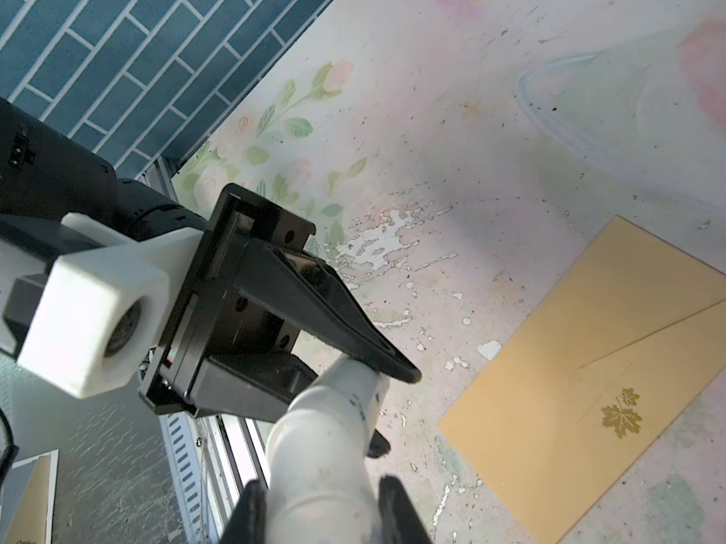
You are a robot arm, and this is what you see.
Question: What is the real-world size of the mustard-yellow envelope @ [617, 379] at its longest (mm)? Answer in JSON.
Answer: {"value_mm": 223}

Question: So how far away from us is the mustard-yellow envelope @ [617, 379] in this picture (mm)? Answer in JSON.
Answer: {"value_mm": 316}

